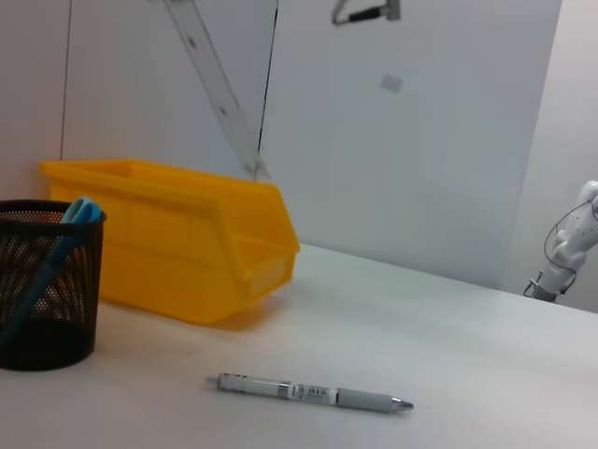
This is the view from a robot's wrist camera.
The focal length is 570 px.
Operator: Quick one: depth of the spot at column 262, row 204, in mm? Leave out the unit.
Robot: 600
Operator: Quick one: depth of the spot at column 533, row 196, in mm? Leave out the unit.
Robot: 2414
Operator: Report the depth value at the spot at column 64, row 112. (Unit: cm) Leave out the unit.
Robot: 56.2
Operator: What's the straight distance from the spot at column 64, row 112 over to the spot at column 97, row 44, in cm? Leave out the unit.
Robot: 8.0
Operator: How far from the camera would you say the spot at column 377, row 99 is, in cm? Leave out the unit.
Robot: 84.5
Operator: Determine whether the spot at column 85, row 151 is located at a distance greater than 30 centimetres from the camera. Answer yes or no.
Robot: yes
